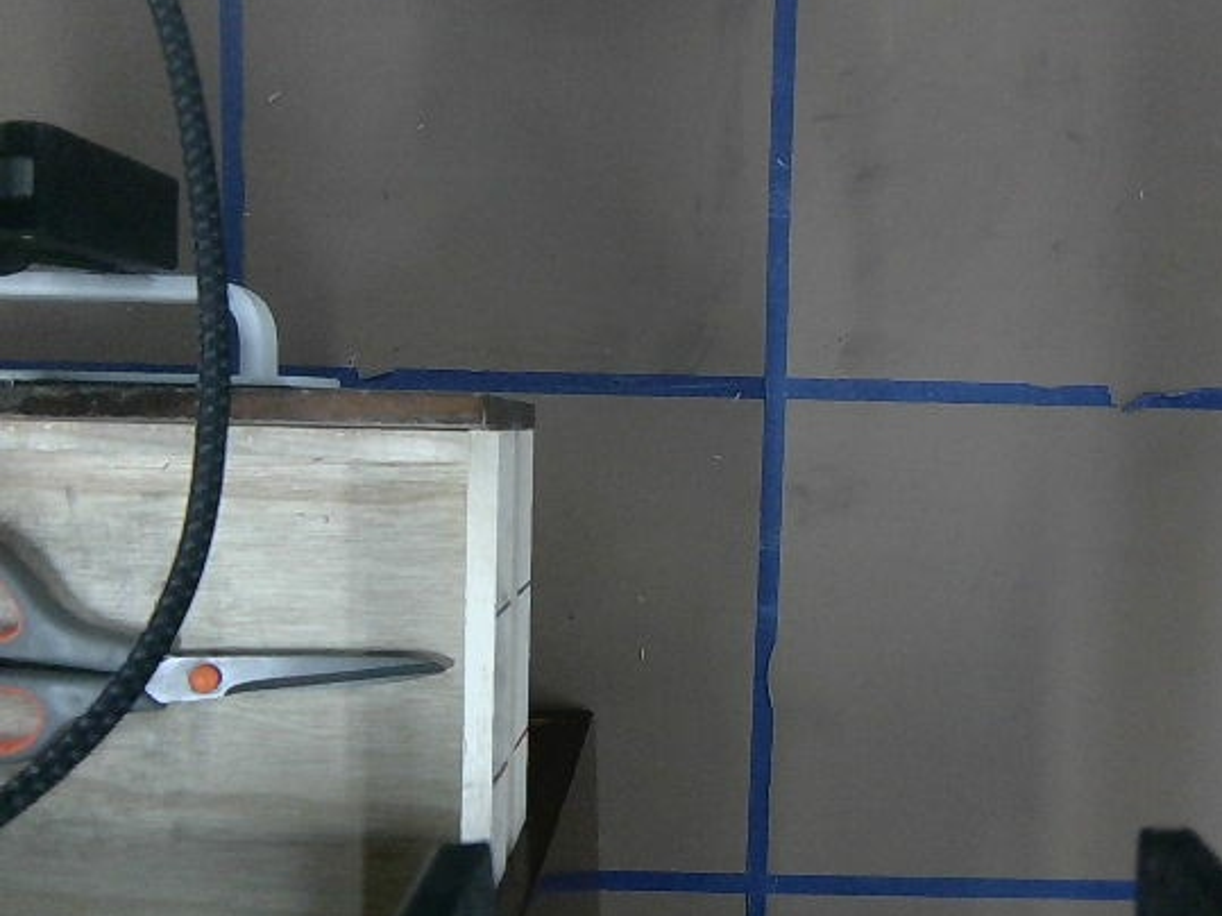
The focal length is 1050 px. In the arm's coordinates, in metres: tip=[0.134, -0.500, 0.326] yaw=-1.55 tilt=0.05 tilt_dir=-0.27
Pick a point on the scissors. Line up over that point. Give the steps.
Scissors: pixel (57, 658)
Spot straight below the gripper: (753, 558)
Offset right in the picture ≈ -0.240 m
Offset up in the picture ≈ -0.009 m
Picture right, in the arm's axes = (cos(yaw), sin(yaw)) = (cos(-1.55), sin(-1.55)) = (0.021, -1.000)
Picture up, in the arm's axes = (-sin(yaw), cos(yaw)) = (1.000, 0.021)
Move = offset right × picture right + offset up × picture up = -0.240 × (0.021, -1.000) + (-0.009) × (1.000, 0.021) = (-0.014, 0.240) m
Target = tip + move = (0.134, -0.500) + (-0.014, 0.240) = (0.120, -0.260) m
Distance to move = √((-0.014)² + 0.240²) = 0.240 m
Lined up to begin with (within 0.02 m)? 0.240 ≥ 0.02, so no
